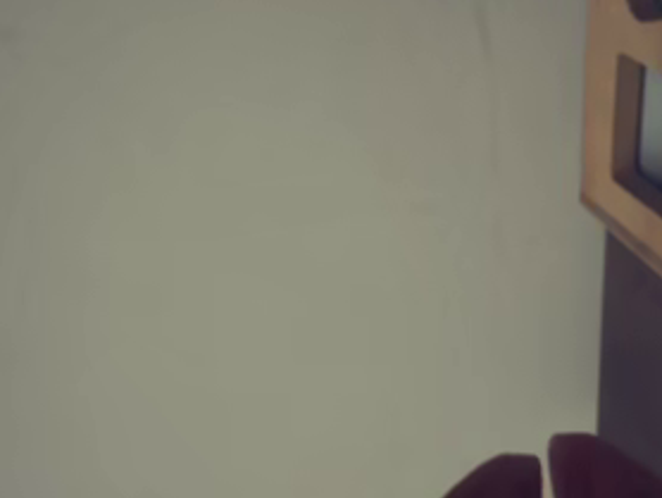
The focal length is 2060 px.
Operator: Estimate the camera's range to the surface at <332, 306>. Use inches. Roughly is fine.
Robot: 26
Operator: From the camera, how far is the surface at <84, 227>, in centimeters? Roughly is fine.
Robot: 64
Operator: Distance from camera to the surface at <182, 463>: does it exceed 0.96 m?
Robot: No.
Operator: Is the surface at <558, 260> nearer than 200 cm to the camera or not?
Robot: Yes.
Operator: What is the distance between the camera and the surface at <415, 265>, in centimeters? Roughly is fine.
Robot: 67
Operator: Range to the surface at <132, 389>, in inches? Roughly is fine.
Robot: 27
